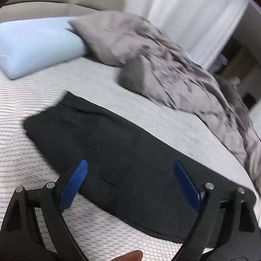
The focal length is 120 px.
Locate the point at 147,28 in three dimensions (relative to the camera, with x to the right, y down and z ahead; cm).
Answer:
(11.0, -64.9, 59.5)

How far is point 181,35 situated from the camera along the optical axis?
139.3 centimetres

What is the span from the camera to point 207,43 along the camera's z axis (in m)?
1.235

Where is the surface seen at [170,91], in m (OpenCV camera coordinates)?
(0.195, -0.191, 0.567)

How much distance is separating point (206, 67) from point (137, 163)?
1912 mm

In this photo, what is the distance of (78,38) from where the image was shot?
39.8 cm

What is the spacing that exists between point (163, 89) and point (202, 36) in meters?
1.760

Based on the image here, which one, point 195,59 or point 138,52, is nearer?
point 138,52

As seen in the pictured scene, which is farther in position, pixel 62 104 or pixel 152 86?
pixel 152 86

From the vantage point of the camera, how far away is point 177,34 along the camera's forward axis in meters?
1.390

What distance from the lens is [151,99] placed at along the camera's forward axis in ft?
1.690

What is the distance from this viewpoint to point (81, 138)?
0.804 feet

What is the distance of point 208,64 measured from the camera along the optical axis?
1.397 m

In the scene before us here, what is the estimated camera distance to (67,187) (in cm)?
7.3

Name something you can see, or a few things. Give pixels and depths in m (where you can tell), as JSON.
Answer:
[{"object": "light blue pillow", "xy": [33, 46]}, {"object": "white honeycomb-patterned mattress", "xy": [13, 130]}, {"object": "black pants", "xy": [113, 144], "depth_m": 0.272}, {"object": "crumpled grey duvet", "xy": [164, 66]}]

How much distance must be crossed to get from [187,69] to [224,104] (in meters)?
0.347

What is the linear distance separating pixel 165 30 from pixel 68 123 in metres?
2.012

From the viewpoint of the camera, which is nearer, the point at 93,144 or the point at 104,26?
the point at 93,144
